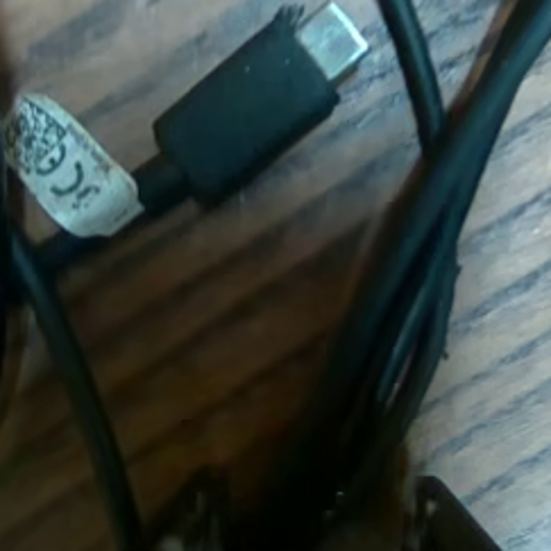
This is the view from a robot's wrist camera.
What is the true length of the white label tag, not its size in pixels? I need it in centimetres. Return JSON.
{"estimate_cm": 2.0}
